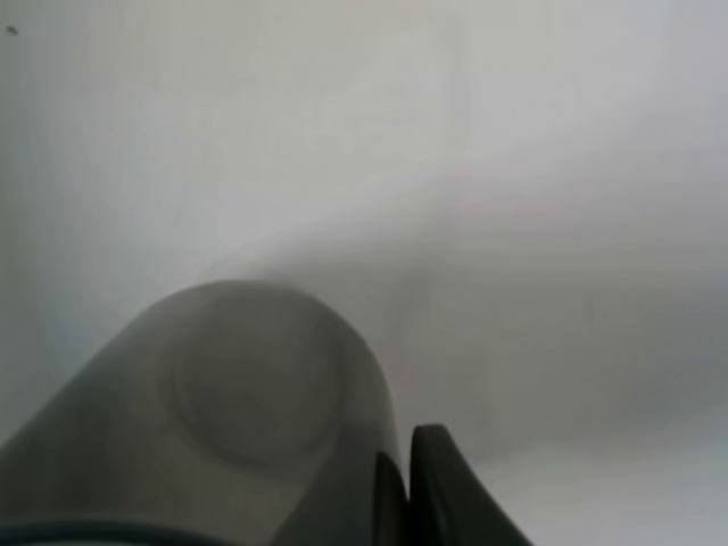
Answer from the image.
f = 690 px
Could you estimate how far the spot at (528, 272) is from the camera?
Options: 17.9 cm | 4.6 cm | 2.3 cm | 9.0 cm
17.9 cm
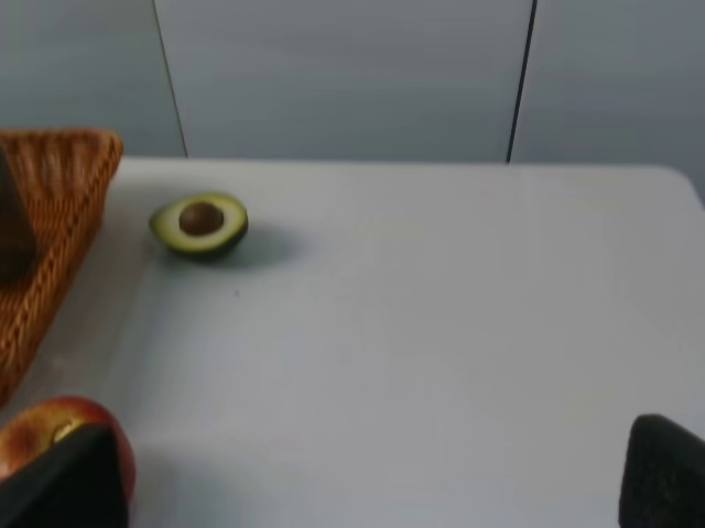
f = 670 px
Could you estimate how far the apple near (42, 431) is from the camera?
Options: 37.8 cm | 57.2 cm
37.8 cm
